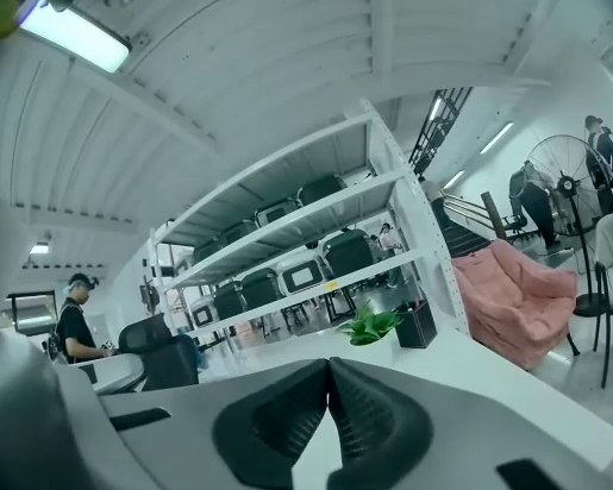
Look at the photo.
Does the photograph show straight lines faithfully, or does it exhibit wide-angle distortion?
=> The photograph exhibits noticeable wide-angle distortion.
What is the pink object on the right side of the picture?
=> It is a soft, padded pink chair.
Depth-wise, which is further back, the plant seen at (x=373, y=325) or pixel (x=463, y=170)?
=> Pixel (x=463, y=170)
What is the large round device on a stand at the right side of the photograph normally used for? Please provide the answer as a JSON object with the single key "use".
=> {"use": "circulating air to cool a space"}
